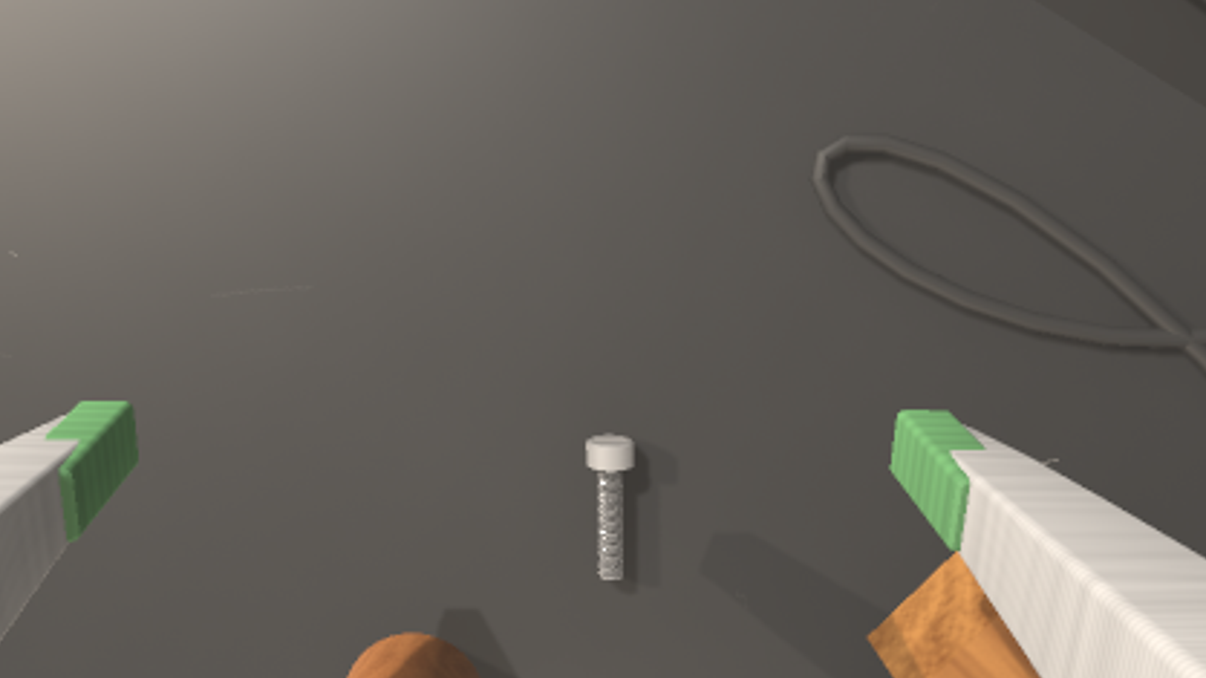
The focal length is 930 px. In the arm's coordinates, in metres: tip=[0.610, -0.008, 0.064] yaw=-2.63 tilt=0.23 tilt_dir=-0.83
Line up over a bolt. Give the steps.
Bolt: at (610, 497)
Where the gripper would land: (533, 352)
Offset right in the image ≈ 0.017 m
Offset up in the image ≈ -0.028 m
Image right, in the arm's axes = (cos(yaw), sin(yaw)) = (cos(-2.63), sin(-2.63)) = (-0.872, -0.490)
Image up, in the arm's axes = (-sin(yaw), cos(yaw)) = (0.490, -0.872)
Move = offset right × image right + offset up × image up = 0.017 × (-0.872, -0.490) + (-0.028) × (0.490, -0.872) = (-0.029, 0.016) m
Target = tip + move = (0.610, -0.008) + (-0.029, 0.016) = (0.581, 0.008) m
Length of the move = √((-0.029)² + 0.016²) = 0.033 m
Already lined up (within 0.02 m)? 0.033 ≥ 0.02, so no
